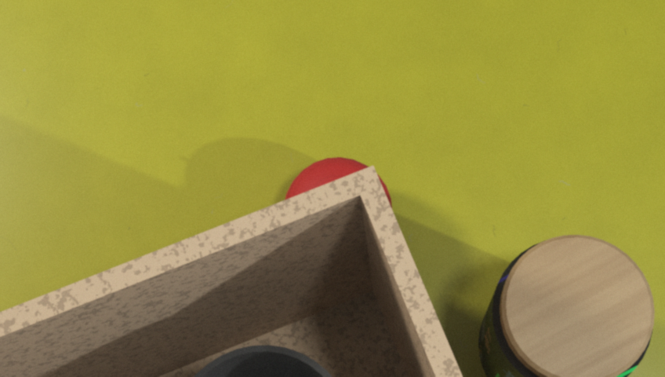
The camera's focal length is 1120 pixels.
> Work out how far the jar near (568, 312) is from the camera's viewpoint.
54.4 centimetres.
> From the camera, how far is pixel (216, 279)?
52.0 centimetres.
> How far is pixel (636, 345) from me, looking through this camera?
53.8 centimetres.
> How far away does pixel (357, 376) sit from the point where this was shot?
67.4 centimetres.
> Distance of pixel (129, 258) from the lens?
70.7 centimetres.
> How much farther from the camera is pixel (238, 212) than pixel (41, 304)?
23.5 centimetres.
